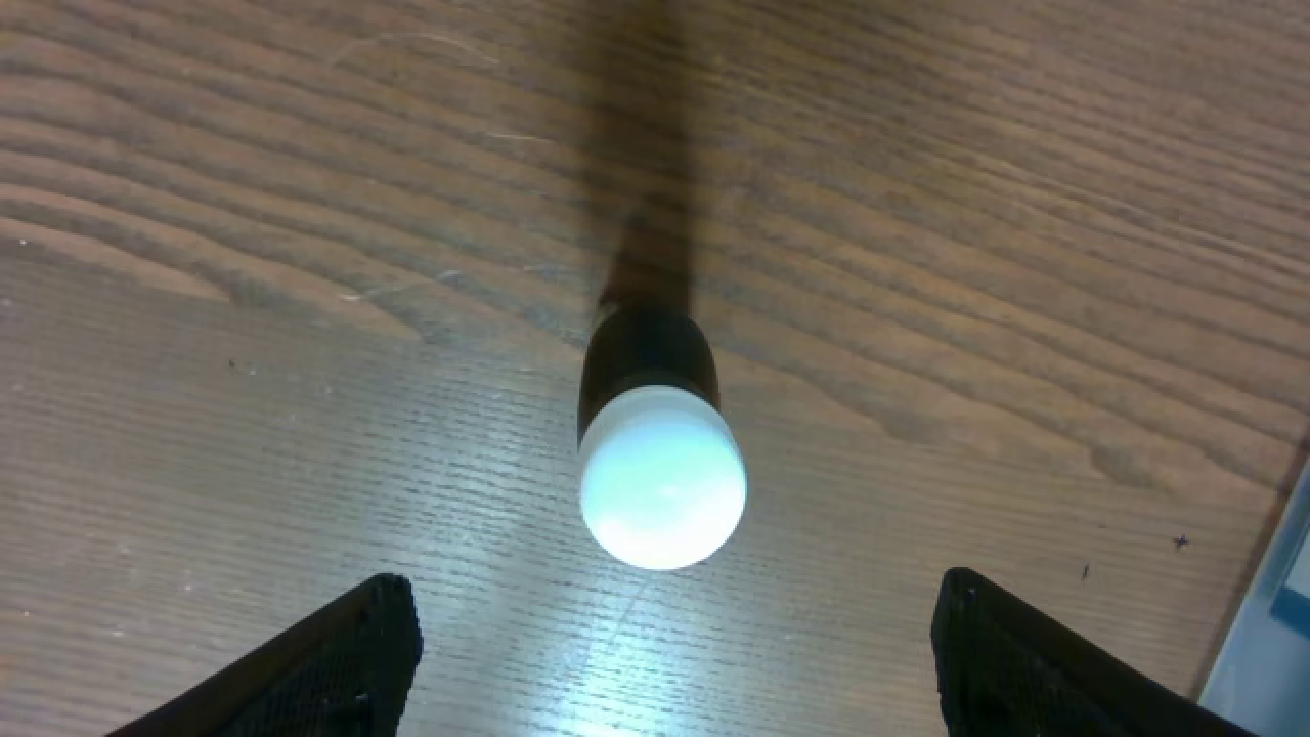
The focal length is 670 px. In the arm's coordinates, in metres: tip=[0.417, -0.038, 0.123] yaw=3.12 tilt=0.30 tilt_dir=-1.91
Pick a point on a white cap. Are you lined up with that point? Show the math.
White cap: at (662, 457)
Where the gripper would land: (641, 546)
Offset right in the image ≈ 0.004 m
Offset up in the image ≈ 0.015 m
Image right, in the arm's axes = (cos(yaw), sin(yaw)) = (cos(3.12), sin(3.12)) = (-1.000, 0.022)
Image up, in the arm's axes = (-sin(yaw), cos(yaw)) = (-0.022, -1.000)
Move = offset right · image right + offset up · image up = 0.004 · (-1.000, 0.022) + 0.015 · (-0.022, -1.000) = (-0.004, -0.015) m
Goal = tip + move = (0.417, -0.038) + (-0.004, -0.015) = (0.413, -0.053) m
Distance to move = √((-0.004)² + (-0.015)²) = 0.016 m
Lined up (within 0.02 m)? 0.016 < 0.02, so yes
